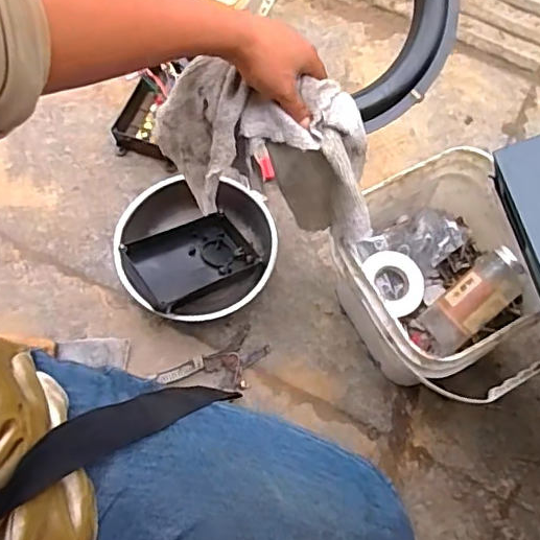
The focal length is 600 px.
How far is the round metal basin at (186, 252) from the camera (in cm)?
76.6
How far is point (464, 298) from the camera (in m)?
0.636
